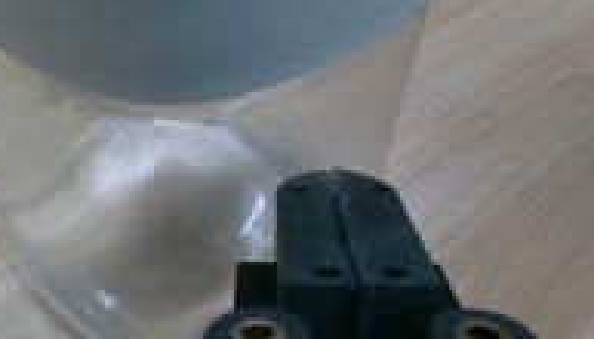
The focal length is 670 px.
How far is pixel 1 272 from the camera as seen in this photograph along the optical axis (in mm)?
196

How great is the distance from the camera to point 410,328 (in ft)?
0.270

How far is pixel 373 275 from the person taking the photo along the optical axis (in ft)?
0.274

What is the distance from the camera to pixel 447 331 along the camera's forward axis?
75mm
